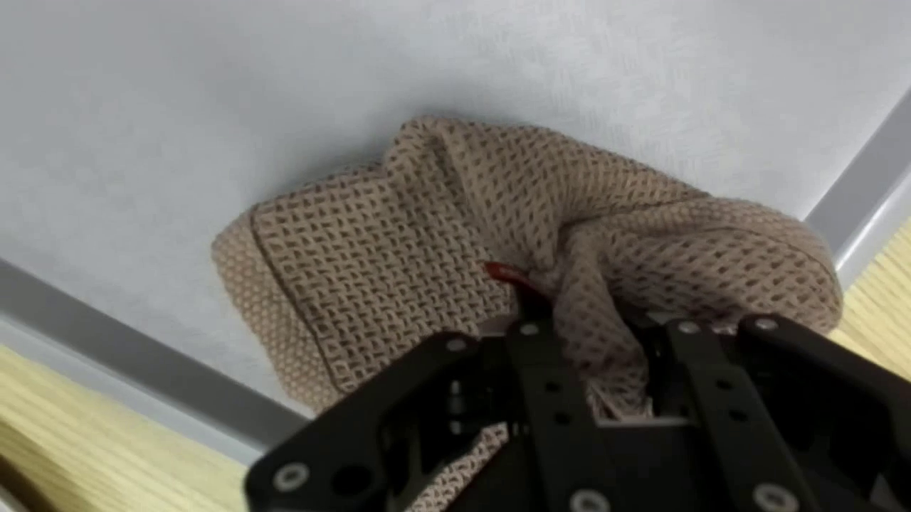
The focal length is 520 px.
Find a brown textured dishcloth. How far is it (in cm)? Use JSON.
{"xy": [398, 270], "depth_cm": 16.9}
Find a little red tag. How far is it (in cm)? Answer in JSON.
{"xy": [509, 273], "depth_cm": 15.0}
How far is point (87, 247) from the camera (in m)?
0.194
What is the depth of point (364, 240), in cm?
16.7
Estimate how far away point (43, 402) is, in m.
0.214
